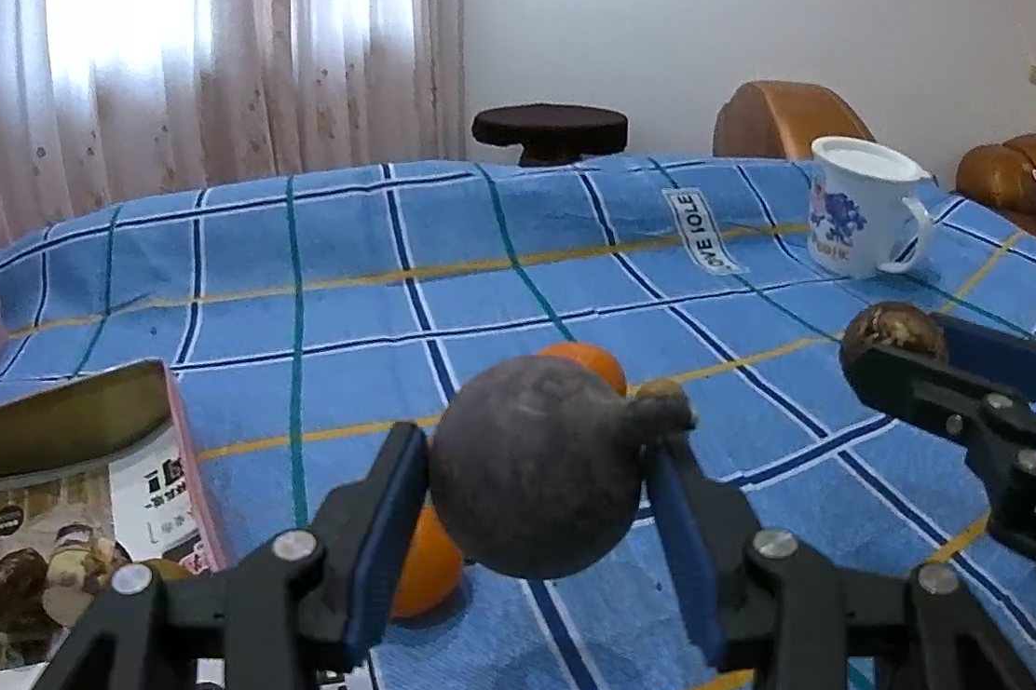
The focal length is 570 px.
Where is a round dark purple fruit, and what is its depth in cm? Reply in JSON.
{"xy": [538, 479], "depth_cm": 10.0}
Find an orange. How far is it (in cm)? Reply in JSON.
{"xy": [423, 562], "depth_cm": 16.3}
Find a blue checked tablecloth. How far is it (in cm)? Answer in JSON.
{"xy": [328, 306], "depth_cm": 35.6}
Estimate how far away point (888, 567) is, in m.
0.17
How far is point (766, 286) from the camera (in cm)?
39.9
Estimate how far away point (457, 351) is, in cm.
31.5
